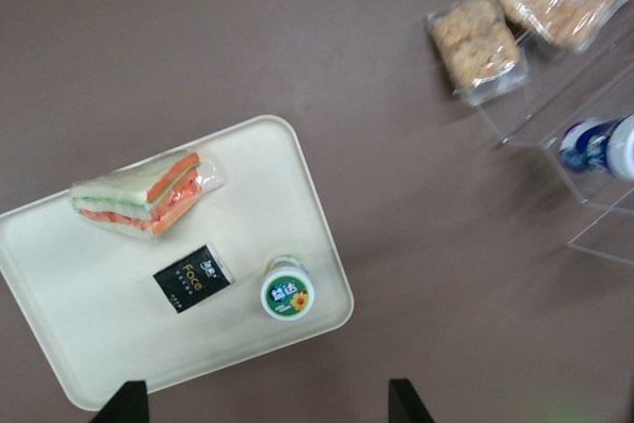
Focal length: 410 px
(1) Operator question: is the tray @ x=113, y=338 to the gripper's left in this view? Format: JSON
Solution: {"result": true}
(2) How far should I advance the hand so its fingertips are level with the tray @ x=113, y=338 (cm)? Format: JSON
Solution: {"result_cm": 34}
